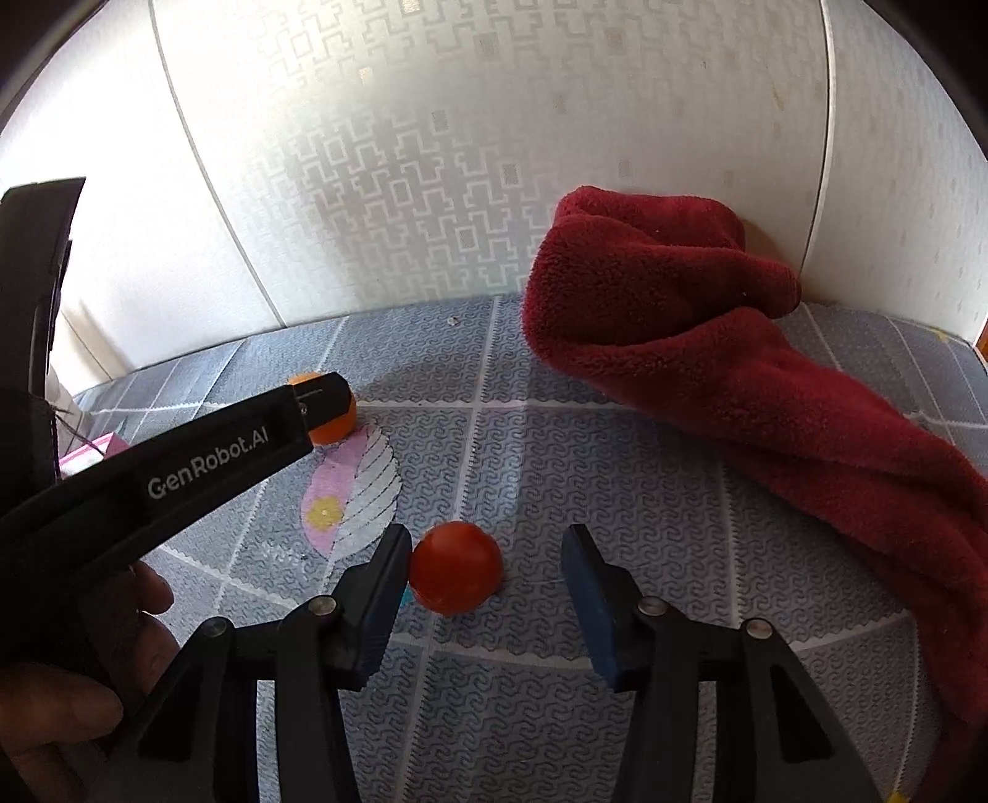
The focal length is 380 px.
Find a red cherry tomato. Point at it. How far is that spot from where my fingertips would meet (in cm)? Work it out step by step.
Where the fingertips would meet: at (489, 536), depth ≈ 12.9 cm
Red cherry tomato: at (454, 572), depth ≈ 10.8 cm
Forward = object depth - fingertip depth = 10.8 - 12.9 = -2.1 cm
Right of the fingertips ≈ -1.1 cm
Down from the fingertips ≈ 0.6 cm
Total distance = √(forward² + right² + down²) = √((-2.1)² + (-1.1)² + 0.6²) = 2.4 cm
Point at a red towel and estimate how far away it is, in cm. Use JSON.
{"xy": [646, 299], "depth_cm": 11.3}
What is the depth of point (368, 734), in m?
0.09
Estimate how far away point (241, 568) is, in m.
0.14
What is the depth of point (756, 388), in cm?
9.9
